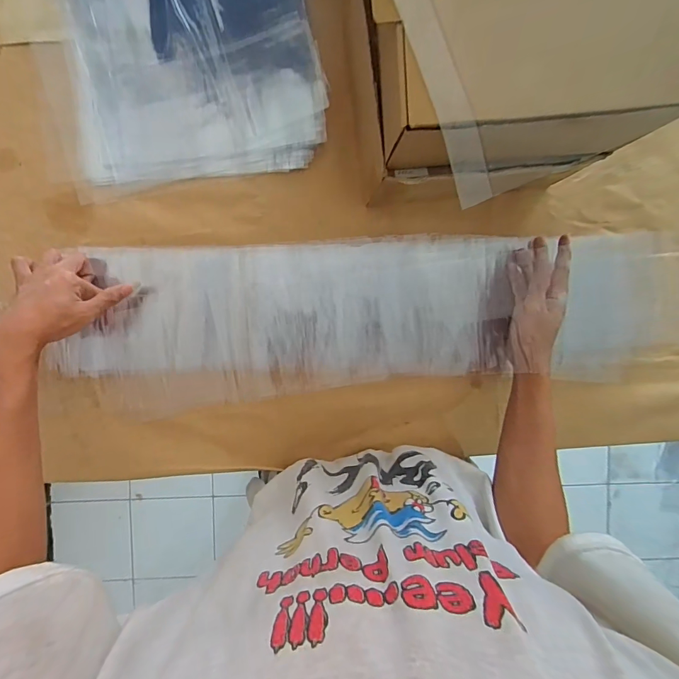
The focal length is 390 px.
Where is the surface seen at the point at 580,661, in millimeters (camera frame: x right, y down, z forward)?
(117, 159, 207)

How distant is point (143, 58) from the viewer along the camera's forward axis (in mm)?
465

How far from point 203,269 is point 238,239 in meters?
0.062

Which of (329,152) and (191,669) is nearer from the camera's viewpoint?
(191,669)

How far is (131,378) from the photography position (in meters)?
0.487

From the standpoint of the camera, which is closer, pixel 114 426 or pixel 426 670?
pixel 426 670

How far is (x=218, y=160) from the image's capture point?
0.493m

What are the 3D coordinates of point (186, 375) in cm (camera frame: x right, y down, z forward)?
(-20.7, 4.7, 50.1)

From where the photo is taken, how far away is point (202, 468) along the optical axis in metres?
0.517

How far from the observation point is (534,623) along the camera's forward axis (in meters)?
0.225

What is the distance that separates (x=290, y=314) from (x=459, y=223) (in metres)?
0.270

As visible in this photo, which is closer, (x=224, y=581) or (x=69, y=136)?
(x=224, y=581)

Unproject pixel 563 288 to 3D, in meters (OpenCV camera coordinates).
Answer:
(0.261, -0.061, 0.491)

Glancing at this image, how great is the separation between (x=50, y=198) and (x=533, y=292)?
0.618 meters

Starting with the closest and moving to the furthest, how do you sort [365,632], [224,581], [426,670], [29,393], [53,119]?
[426,670], [365,632], [224,581], [29,393], [53,119]

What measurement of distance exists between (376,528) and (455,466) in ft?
0.759

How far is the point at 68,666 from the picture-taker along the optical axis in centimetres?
24.5

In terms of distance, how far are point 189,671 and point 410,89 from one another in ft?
1.478

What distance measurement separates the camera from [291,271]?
50.3 cm

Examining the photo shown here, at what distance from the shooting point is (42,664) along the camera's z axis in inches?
9.45

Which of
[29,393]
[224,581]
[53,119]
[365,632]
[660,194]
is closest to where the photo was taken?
[365,632]

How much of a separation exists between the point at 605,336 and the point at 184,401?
58.2 centimetres

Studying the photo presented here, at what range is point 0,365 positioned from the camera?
1.134 feet
